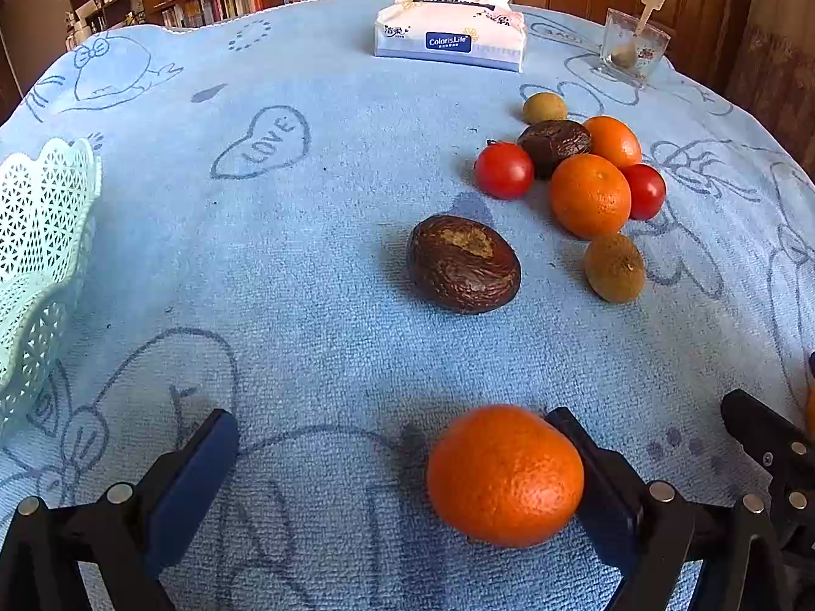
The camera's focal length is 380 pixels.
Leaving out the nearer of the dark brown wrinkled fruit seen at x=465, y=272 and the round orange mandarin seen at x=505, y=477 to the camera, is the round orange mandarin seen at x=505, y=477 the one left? No
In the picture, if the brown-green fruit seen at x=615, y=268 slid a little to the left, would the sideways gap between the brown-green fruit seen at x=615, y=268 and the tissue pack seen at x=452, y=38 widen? No
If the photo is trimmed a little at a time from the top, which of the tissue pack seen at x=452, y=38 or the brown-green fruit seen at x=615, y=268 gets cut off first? The tissue pack
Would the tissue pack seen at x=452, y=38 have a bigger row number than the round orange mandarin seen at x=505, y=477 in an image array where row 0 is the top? No
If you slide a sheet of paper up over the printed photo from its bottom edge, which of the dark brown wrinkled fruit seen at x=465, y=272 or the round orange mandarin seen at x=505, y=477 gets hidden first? The round orange mandarin
